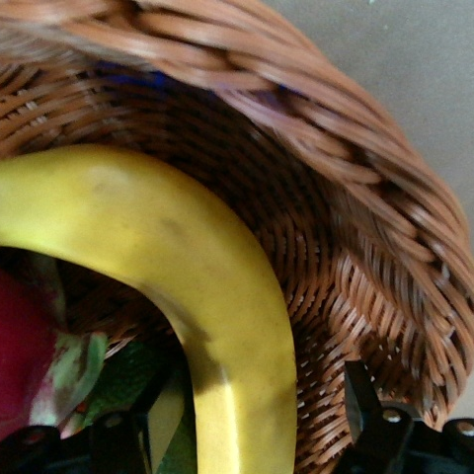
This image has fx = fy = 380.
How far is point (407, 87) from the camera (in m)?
0.124
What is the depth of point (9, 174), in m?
0.105
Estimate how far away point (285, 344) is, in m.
0.139
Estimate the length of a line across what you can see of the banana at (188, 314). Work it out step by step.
Physical size ≈ 12.9 cm
Opposite edges: (28, 155), (295, 421)
Size in the image = √((295 - 28)² + (421 - 155)²) = 377 px
